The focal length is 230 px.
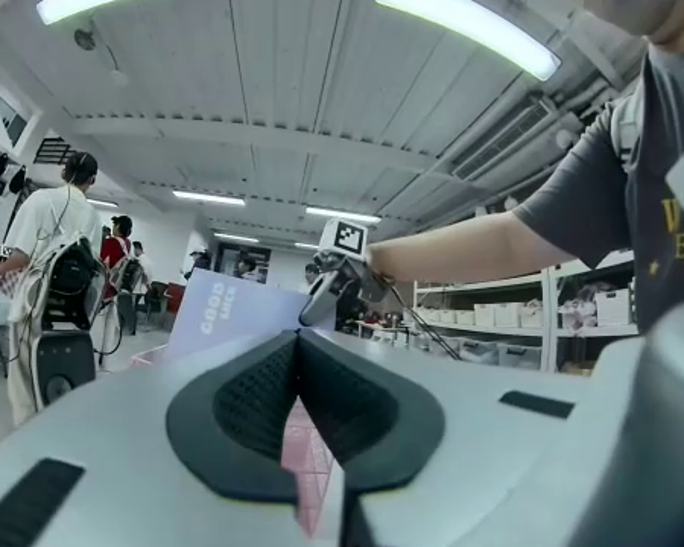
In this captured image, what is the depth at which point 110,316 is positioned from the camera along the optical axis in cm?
160.9

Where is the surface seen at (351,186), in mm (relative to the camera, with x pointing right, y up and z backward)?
(179, 1325, -3356)

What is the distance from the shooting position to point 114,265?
1623 mm

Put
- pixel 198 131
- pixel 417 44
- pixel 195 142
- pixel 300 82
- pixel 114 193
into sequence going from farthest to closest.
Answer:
pixel 114 193, pixel 195 142, pixel 198 131, pixel 300 82, pixel 417 44

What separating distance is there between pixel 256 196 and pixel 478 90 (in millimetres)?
3699

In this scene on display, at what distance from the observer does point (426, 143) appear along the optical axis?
228.0 cm

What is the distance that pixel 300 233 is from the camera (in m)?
4.65

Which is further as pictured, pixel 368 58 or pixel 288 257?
pixel 288 257

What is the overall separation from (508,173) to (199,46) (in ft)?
10.79

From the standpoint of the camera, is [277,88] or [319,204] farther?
[319,204]

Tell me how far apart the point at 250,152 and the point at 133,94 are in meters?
1.58

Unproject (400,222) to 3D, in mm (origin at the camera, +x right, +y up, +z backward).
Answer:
(1236, 1028, -4719)

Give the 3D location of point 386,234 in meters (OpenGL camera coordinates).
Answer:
(1.011, 0.842, -5.109)

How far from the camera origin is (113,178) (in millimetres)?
2501

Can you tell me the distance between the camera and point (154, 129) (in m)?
1.69

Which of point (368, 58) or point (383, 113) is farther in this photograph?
point (383, 113)

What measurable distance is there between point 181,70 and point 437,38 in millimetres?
2116

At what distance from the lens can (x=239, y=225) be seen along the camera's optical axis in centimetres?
439.0

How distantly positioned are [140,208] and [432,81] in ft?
18.71

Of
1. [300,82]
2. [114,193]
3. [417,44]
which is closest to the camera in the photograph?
[417,44]

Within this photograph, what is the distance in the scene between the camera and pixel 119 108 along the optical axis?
1.41 metres

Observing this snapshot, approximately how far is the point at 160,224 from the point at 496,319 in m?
5.84

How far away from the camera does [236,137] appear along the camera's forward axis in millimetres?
1955
